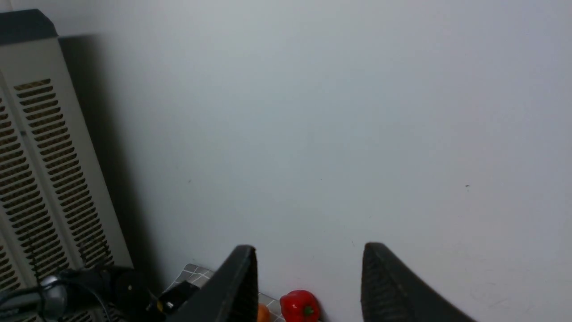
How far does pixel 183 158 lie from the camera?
697 mm

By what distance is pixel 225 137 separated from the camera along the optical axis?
606 millimetres

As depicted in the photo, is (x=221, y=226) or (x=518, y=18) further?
(x=221, y=226)

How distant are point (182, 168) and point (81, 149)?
20.2cm

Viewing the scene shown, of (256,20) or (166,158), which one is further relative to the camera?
(166,158)

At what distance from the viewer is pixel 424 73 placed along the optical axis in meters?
0.387

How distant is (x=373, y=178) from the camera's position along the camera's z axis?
18.75 inches

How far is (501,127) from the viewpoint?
0.368 m

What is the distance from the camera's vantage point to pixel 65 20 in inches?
28.65

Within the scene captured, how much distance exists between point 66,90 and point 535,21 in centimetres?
70.3

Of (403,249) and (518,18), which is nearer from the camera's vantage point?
(518,18)

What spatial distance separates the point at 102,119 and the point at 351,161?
55.0cm

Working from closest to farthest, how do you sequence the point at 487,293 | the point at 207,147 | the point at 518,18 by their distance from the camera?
the point at 518,18, the point at 487,293, the point at 207,147

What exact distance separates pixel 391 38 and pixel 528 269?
270mm

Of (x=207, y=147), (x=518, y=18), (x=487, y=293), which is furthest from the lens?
(x=207, y=147)

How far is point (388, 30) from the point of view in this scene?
15.40 inches

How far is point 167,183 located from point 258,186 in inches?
9.37

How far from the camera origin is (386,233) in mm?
500

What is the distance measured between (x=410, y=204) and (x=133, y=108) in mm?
507

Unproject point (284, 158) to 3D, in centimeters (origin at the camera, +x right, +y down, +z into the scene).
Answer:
(0.0, -1.1, 55.0)

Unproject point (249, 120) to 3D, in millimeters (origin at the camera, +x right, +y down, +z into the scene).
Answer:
(-49, -64, 559)

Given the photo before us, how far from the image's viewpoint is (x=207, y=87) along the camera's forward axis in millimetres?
582

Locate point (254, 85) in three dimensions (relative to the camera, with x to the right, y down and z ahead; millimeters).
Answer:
(-39, -105, 525)
